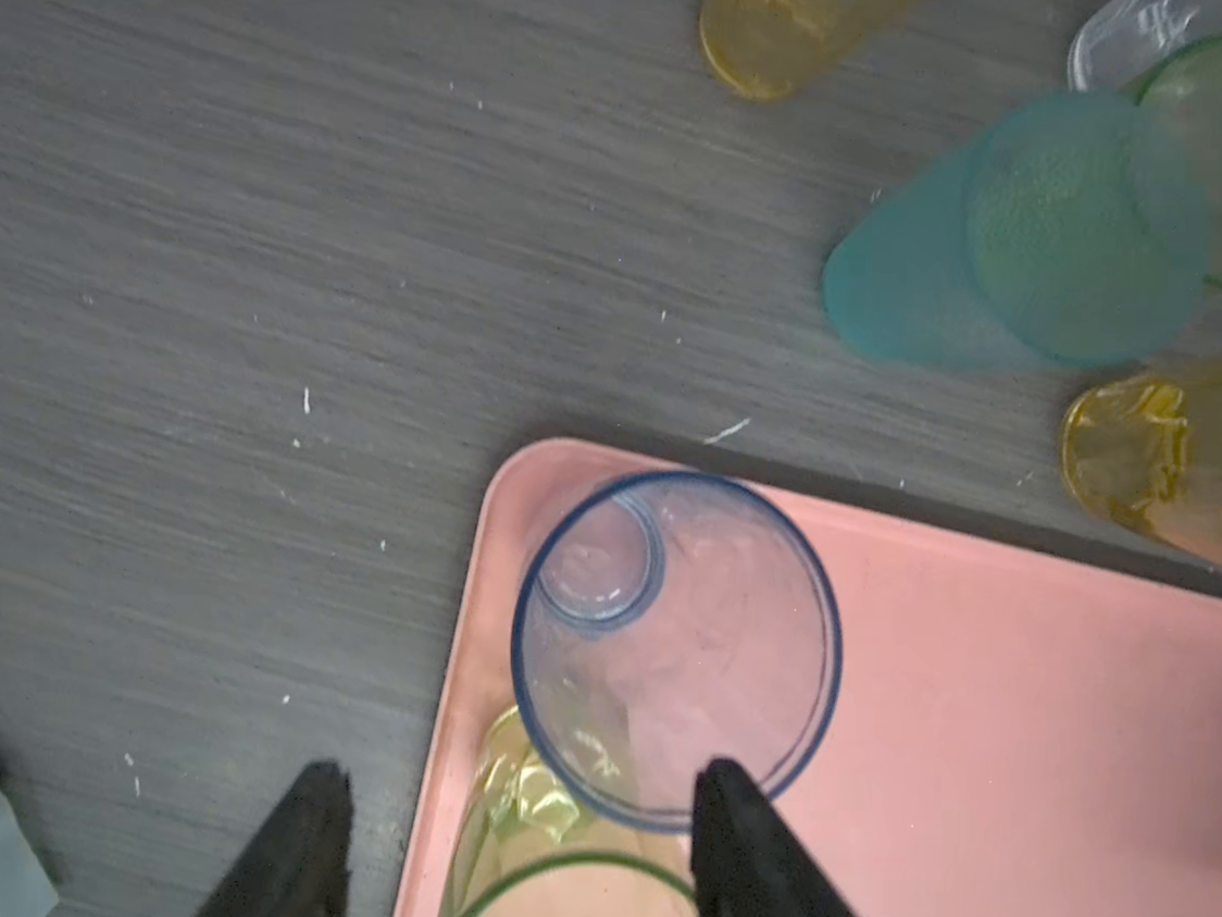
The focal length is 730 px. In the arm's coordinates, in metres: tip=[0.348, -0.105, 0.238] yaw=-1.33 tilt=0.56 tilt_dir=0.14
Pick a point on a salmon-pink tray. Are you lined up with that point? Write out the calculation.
Salmon-pink tray: at (1044, 802)
Where the gripper would land: (475, 566)
Offset right in the image ≈ 0.257 m
Offset up in the image ≈ -0.104 m
Image right, in the arm's axes = (cos(yaw), sin(yaw)) = (cos(-1.33), sin(-1.33)) = (0.238, -0.971)
Image up, in the arm's axes = (-sin(yaw), cos(yaw)) = (0.971, 0.238)
Move = offset right * image right + offset up * image up = 0.257 * (0.238, -0.971) + (-0.104) * (0.971, 0.238) = (-0.040, -0.274) m
New position = tip + move = (0.348, -0.105) + (-0.040, -0.274) = (0.308, -0.379) m
Distance to move = sqrt((-0.040)^2 + (-0.274)^2) = 0.277 m
Lined up (within 0.02 m)? 0.277 >= 0.02, so no
